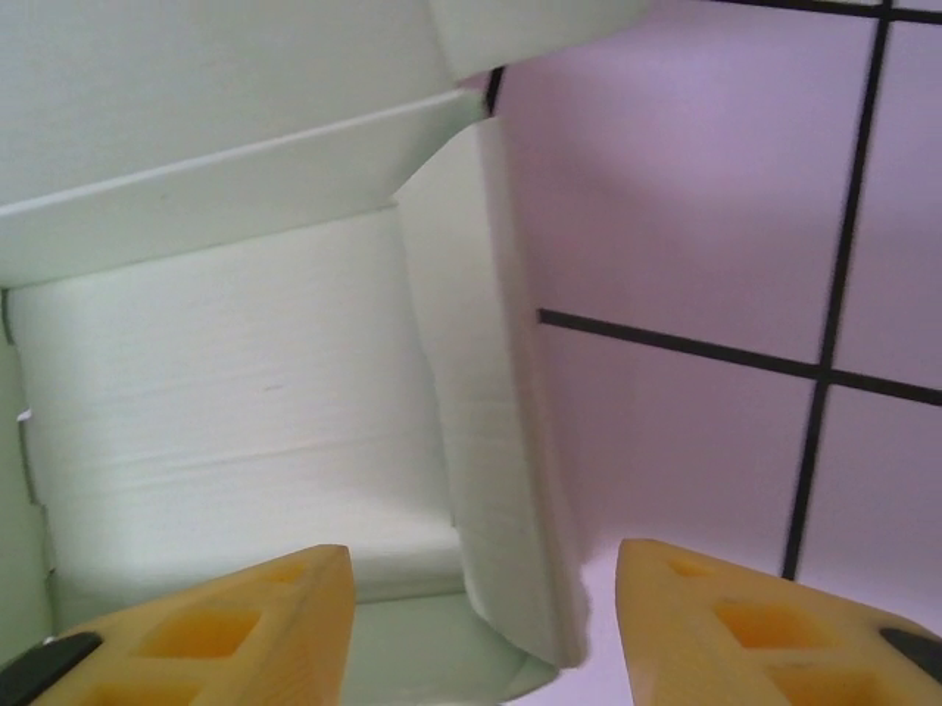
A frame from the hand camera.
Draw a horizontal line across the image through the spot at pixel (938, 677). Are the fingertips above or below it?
Above.

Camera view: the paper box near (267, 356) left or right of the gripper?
Left.

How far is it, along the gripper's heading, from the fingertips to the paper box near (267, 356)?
8.0 cm.

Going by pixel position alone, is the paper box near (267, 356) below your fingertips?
No.

